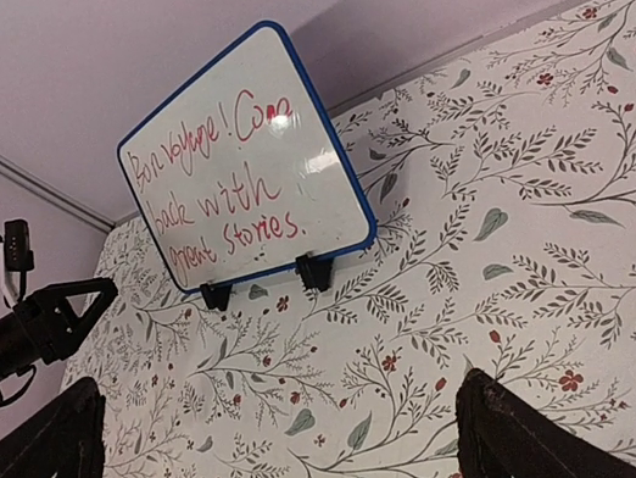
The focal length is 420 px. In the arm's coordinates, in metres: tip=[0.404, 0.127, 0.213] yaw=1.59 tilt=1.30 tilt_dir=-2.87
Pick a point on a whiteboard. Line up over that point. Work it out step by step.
Whiteboard: at (244, 184)
Spot straight below the gripper: (505, 433)
Gap right in the picture ≈ -0.145 m
Gap up in the picture ≈ 0.252 m
Picture right, in the arm's axes = (cos(yaw), sin(yaw)) = (cos(1.59), sin(1.59)) = (-0.019, 1.000)
Picture up, in the arm's axes = (-sin(yaw), cos(yaw)) = (-1.000, -0.019)
Move = gap right × picture right + gap up × picture up = -0.145 × (-0.019, 1.000) + 0.252 × (-1.000, -0.019) = (-0.249, -0.150) m
Target = tip + move = (0.404, 0.127) + (-0.249, -0.150) = (0.155, -0.023) m
Length of the move = √((-0.249)² + (-0.150)²) = 0.291 m
Lined up to begin with (within 0.02 m)? 0.291 ≥ 0.02, so no
